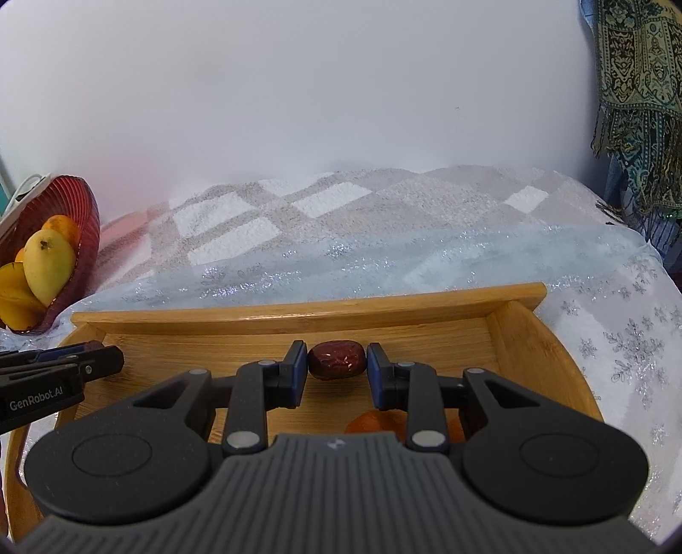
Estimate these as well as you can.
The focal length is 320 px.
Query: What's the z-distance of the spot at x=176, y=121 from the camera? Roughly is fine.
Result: The estimated depth of the spot at x=176, y=121 from the camera is 0.38 m.
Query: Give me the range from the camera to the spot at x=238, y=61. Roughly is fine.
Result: From the viewpoint of this photo, the spot at x=238, y=61 is 0.33 m away.
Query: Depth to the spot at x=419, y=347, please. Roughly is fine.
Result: As far as I can tell, the spot at x=419, y=347 is 0.18 m from the camera.
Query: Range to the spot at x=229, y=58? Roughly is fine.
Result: Looking through the camera, the spot at x=229, y=58 is about 0.32 m away.
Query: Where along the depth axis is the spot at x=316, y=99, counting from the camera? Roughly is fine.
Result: From the viewpoint of this photo, the spot at x=316, y=99 is 0.37 m away.
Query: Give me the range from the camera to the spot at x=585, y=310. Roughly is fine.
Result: The distance from the camera to the spot at x=585, y=310 comes out to 0.19 m.
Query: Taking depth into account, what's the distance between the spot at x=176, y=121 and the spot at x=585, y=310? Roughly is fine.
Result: The segment joining the spot at x=176, y=121 and the spot at x=585, y=310 has a length of 0.53 m.
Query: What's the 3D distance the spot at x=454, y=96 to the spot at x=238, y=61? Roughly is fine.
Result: Taking depth into account, the spot at x=454, y=96 and the spot at x=238, y=61 are 0.29 m apart.
